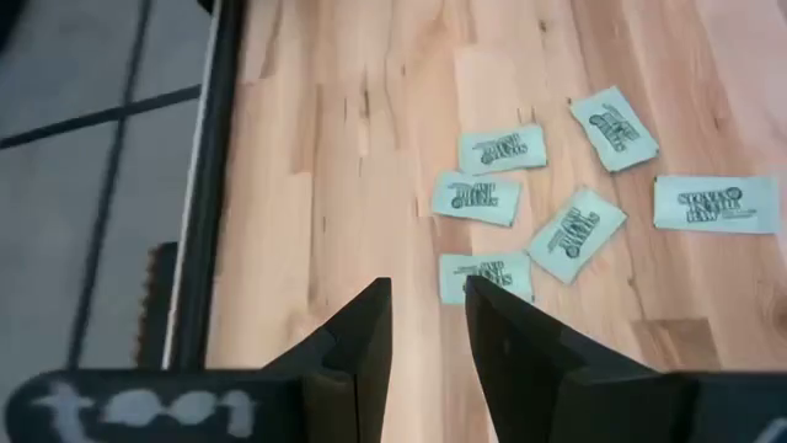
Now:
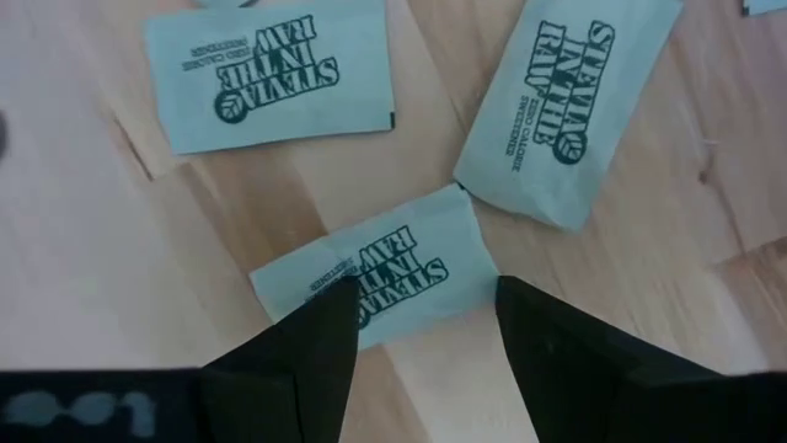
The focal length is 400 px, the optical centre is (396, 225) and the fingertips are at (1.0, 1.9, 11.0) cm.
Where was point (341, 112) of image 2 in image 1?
[493, 215]
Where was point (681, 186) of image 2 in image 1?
[619, 283]
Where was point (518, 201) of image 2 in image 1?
[548, 266]
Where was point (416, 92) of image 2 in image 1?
[521, 217]
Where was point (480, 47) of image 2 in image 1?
[548, 209]
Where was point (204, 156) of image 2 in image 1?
[440, 216]
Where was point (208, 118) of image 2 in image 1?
[448, 204]
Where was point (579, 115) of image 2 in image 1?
[579, 241]
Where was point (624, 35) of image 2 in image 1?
[602, 220]
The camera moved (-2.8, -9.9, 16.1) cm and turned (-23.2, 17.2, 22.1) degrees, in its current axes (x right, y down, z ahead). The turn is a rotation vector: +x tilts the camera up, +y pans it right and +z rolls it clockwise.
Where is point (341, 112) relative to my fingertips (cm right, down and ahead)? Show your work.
In image 1: (493, 215)
Lens distortion: small
Without the rotation = (493, 215) rotated by (23.2, -17.2, -22.1) degrees = (331, 31)
Disparity in y = 31 - 112 = -81 px
Pixels from centre = 31 - 225 = -194 px
Depth = (focal length * move down - pixels from centre * move ahead) / disparity = (400 * (-9.9) - (-194) * 16.1) / (-81) = (-3960 - (-3123.4)) / (-81) = -836.6 / (-81) = 10.3 cm
Right of the camera = (x - centre x) * depth / focal length = (341 - 396) * 10.3 / 400 = -1.4 cm
Down from the camera = (y - centre y) * depth / focal length = (112 - 225) * 10.3 / 400 = -2.9 cm
Offset = (right, down, depth) - fingertips = (-1.4, -2.9, 10.3) - (1.0, 1.9, 11.0) = (-2.4, -4.8, -0.7) cm
If I closed now, would that point be between the fingertips? no
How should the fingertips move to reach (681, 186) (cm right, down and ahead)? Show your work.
In image 1: (619, 283)
Lens distortion: small
Without the rotation = (619, 283) rotated by (23.2, -17.2, -22.1) degrees = (465, 61)
Disparity in x = 465 - 681 = -216 px
Pixels from centre = 465 - 396 = 69 px
Depth = (focal length * move right - pixels from centre * move ahead) / disparity = (400 * (-2.8) - 69 * 16.1) / (-216) = (-1120 - 1110.9) / (-216) = -2230.9 / (-216) = 10.3 cm
Right of the camera = (x - centre x) * depth / focal length = (681 - 396) * 10.3 / 400 = 7.3 cm
Down from the camera = (y - centre y) * depth / focal length = (186 - 225) * 10.3 / 400 = -1.0 cm
Offset = (right, down, depth) - fingertips = (7.3, -1.0, 10.3) - (1.0, 1.9, 11.0) = (6.3, -2.9, -0.7) cm
If I closed now, would that point be between the fingertips? no
